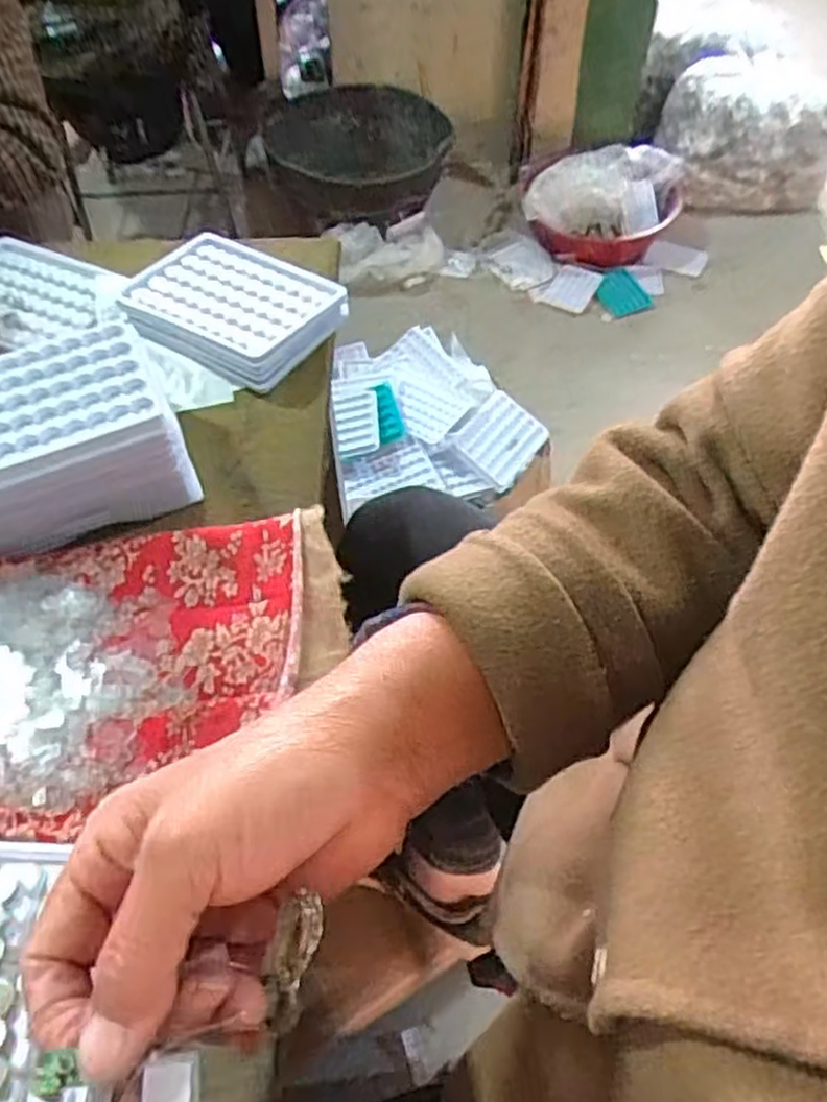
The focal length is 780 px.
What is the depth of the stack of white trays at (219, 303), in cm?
51.9
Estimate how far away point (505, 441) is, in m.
1.002
